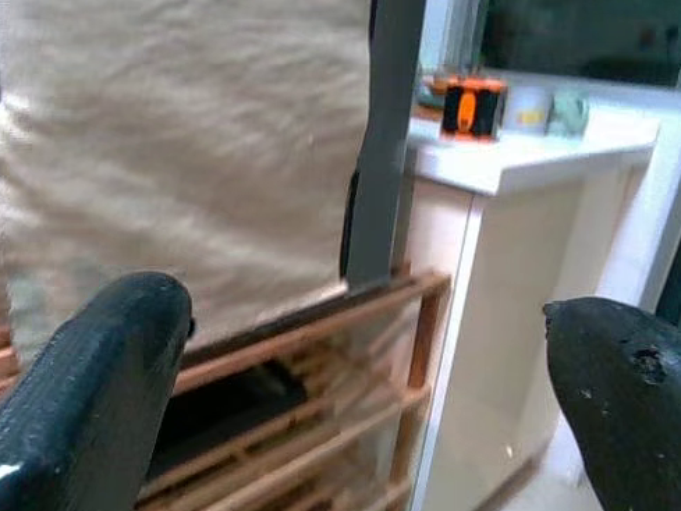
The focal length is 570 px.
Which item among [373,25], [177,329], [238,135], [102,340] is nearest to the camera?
[102,340]

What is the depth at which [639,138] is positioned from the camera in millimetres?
967

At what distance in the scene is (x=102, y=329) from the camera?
0.071 metres

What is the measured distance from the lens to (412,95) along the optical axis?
1.928ft

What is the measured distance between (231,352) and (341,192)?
0.603 feet

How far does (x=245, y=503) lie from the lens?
0.590 metres

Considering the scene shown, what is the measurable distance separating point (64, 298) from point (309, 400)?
16.73 inches

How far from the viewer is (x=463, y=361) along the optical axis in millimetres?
794

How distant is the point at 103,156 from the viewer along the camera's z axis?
374 millimetres

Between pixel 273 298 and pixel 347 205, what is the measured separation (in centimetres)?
12.0

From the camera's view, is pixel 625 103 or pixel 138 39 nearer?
pixel 138 39

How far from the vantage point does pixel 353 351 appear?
2.822ft

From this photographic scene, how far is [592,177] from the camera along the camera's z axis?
0.883 metres

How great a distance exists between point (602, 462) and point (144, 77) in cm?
36.8

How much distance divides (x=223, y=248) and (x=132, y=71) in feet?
0.513

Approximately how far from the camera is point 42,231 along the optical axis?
0.364 metres

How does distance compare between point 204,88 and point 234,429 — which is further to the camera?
point 234,429

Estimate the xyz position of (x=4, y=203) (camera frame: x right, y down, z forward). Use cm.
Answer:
(-21.3, -3.3, 34.8)

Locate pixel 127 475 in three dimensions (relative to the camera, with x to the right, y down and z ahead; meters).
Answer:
(-0.029, 0.030, 0.075)

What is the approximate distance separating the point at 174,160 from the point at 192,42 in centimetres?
8.4

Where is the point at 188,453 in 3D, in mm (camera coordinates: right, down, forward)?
(-166, 216, 606)

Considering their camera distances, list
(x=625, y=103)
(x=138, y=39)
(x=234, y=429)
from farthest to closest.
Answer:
1. (x=625, y=103)
2. (x=234, y=429)
3. (x=138, y=39)

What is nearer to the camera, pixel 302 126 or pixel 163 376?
pixel 163 376
